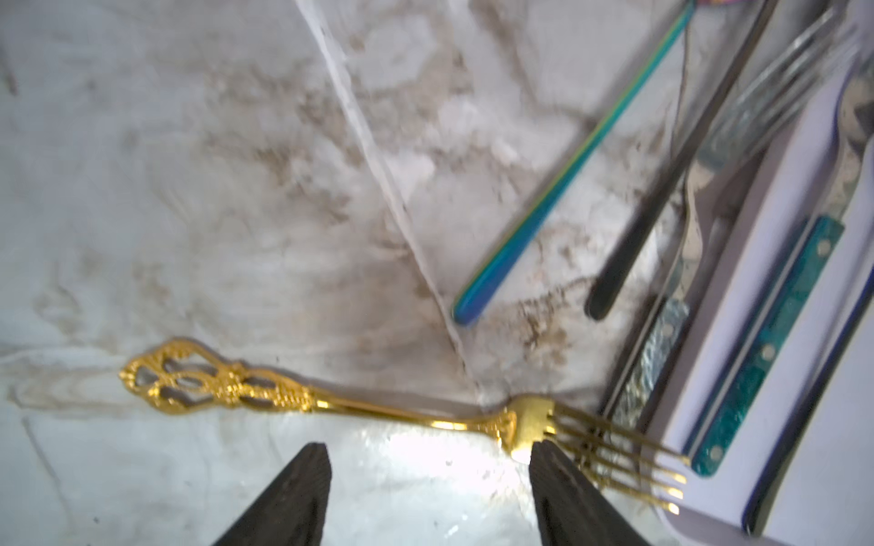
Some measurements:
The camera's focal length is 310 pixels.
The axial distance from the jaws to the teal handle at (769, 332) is 4.5 centimetres.
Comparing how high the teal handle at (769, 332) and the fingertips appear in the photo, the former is higher.
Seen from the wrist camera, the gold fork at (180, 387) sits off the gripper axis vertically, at 0.8 centimetres up.
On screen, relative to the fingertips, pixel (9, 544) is lower.
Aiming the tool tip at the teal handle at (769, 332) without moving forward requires 14.4 centimetres right and 1.2 centimetres up.
